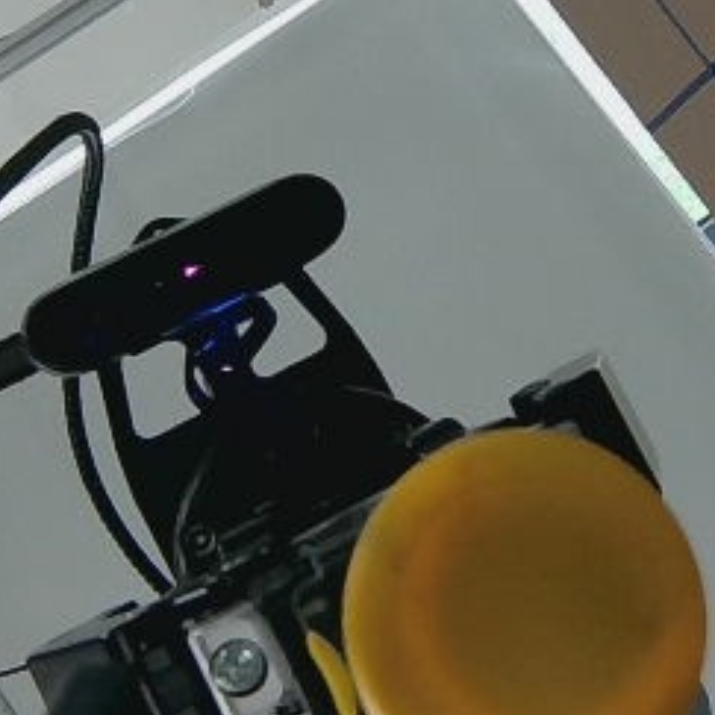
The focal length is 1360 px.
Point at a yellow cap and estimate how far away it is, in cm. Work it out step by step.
Position in the image: (528, 607)
Edge pixels: (345, 620), (704, 620)
Size in pixels = 704 - 345 = 359 px
Actual size ≈ 4.1 cm
Depth = focal length * actual size / size in pixels = 1360 * 4.1 / 359 = 15.5 cm
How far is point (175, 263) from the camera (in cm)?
34.5
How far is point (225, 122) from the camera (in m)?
2.636
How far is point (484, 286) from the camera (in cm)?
264.9
